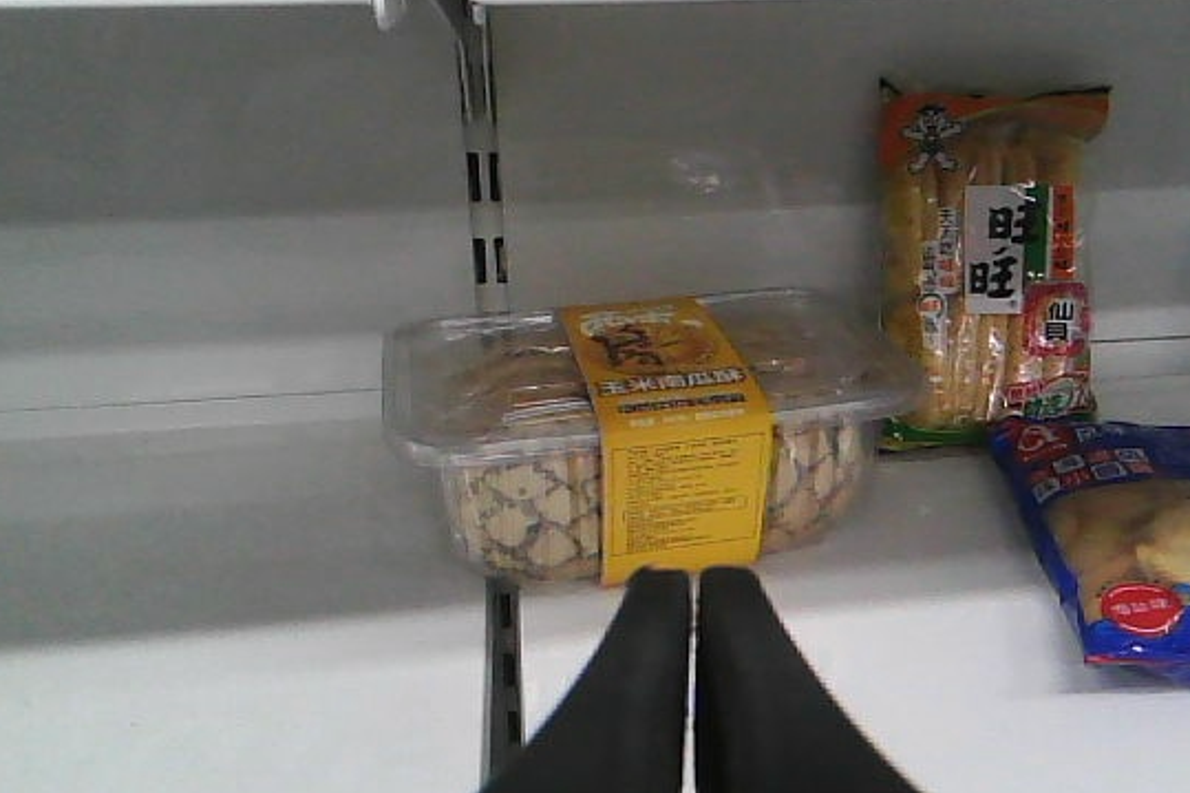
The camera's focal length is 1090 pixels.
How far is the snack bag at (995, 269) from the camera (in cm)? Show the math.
Physical span ≈ 17.9 cm
Opposite edges: (993, 97), (997, 417)
Span in the image = √((997 − 993)² + (417 − 97)²) = 320 px
Distance = focal length × physical span ÷ span in the image = 1090 × 17.9 ÷ 320 = 61.0 cm
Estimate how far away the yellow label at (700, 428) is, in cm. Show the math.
Physical span ≈ 7.6 cm
Opposite edges: (601, 444), (772, 417)
Span in the image = √((772 − 601)² + (444 − 417)²) = 173 px
Distance = focal length × physical span ÷ span in the image = 1090 × 7.6 ÷ 173 = 47.9 cm
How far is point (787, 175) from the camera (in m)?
0.64
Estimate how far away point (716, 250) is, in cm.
65.2
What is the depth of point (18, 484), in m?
0.58
